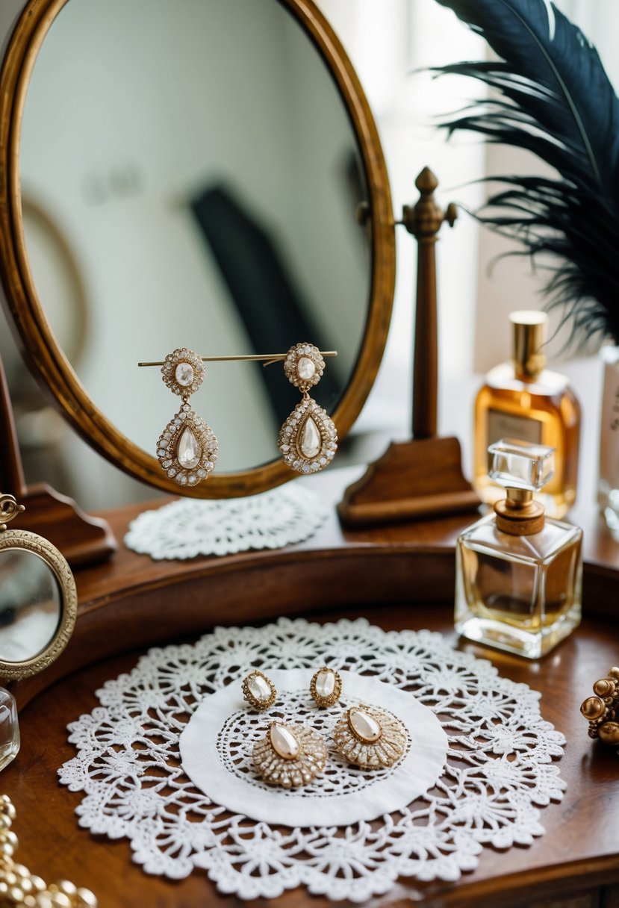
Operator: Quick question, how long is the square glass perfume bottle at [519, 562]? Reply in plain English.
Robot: In real life, the square glass perfume bottle at [519, 562] is about 100 mm long.
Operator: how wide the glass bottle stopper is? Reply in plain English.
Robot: In reality, the glass bottle stopper is 29 mm wide.
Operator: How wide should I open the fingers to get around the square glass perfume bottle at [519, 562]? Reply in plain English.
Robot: The width across the square glass perfume bottle at [519, 562] works out to 60 mm.
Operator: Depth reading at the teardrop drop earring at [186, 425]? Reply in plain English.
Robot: From the viewpoint of this photo, the teardrop drop earring at [186, 425] is 608 mm away.
